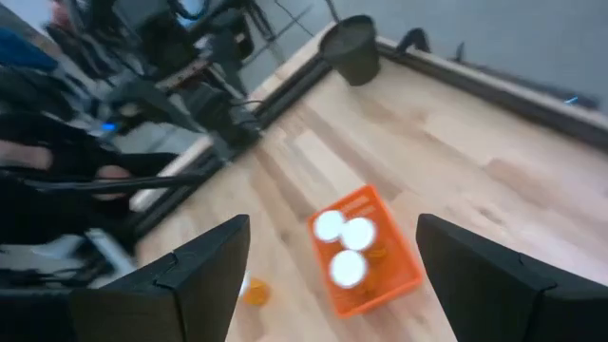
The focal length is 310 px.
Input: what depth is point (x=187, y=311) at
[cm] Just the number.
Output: 6.3
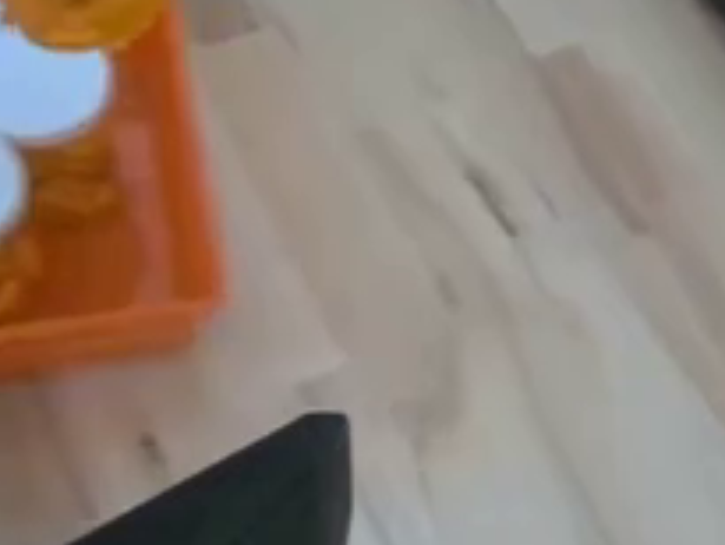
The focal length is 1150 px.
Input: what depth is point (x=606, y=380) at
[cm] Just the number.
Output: 41.9
